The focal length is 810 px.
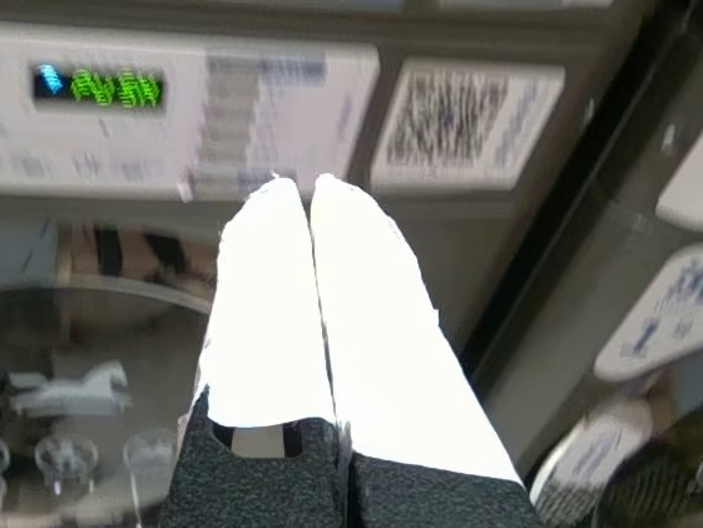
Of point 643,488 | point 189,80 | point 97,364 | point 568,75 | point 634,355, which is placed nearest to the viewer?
point 189,80

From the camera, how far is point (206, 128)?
45.2 centimetres

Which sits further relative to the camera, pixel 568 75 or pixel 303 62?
pixel 568 75

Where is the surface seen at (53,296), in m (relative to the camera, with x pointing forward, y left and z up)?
(0.549, 0.209, -0.023)

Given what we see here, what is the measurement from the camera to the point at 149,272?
544mm

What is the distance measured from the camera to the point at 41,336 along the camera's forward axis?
58.0cm

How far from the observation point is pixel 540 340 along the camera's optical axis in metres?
0.70

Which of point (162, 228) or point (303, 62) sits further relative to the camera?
point (162, 228)

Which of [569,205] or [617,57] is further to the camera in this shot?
[569,205]

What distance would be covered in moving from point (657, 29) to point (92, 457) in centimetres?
55.4

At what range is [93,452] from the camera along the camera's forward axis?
2.307 feet

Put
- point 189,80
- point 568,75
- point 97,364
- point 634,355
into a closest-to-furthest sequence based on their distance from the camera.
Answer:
point 189,80
point 568,75
point 97,364
point 634,355

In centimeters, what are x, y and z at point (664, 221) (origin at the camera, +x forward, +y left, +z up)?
(59.2, -21.0, 3.0)

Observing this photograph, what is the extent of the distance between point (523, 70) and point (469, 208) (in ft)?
0.36

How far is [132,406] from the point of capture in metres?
0.67

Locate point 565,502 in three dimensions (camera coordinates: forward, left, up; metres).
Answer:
(0.859, -0.208, -0.236)

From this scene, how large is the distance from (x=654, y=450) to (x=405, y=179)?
44.1 centimetres

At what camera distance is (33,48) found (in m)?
0.39

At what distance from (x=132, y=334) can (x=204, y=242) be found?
0.12 m

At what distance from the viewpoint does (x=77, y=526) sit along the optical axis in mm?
792

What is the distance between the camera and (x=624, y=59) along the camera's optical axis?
1.730 ft

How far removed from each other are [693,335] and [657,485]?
26.0 centimetres

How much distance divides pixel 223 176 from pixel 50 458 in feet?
1.19
